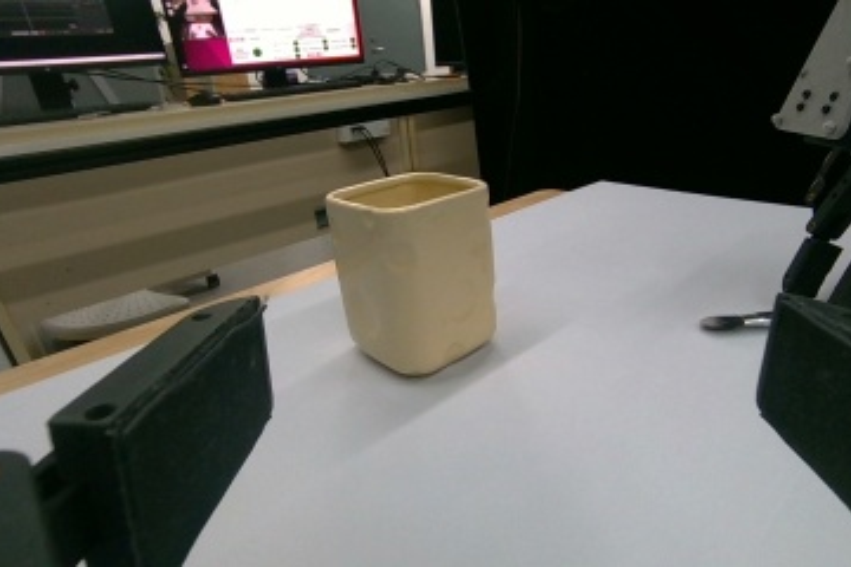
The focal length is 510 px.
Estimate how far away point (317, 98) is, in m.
1.333
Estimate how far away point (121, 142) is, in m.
0.967
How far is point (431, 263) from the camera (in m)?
0.288
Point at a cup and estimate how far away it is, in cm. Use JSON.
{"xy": [414, 277], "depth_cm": 28.5}
